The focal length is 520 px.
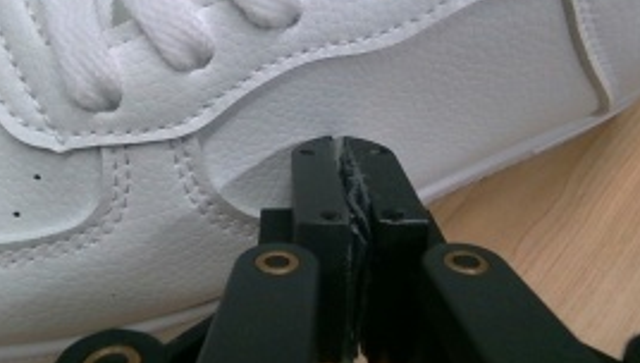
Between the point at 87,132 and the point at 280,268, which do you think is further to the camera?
the point at 87,132

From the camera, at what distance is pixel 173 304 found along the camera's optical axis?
0.108m

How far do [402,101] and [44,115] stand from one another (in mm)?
76

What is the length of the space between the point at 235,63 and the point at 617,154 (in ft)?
0.482

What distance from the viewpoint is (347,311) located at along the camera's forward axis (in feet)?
0.268

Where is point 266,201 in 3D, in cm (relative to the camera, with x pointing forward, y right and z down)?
(10.4, -1.1, 0.4)

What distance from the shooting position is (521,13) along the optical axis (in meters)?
0.122

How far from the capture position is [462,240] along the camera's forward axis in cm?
16.2

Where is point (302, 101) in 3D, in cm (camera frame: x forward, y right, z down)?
(10.0, -0.4, -1.5)

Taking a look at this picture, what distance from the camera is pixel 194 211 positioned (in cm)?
11.3

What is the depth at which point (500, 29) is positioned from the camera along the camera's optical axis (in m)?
0.123

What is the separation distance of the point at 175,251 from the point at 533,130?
102 millimetres

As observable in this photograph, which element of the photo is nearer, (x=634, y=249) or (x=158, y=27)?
(x=158, y=27)

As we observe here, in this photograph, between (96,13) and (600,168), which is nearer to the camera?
(96,13)

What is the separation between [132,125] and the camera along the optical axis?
0.107 m

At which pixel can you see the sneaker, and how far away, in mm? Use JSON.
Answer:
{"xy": [137, 115], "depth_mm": 106}

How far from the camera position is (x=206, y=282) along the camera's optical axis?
0.108 m
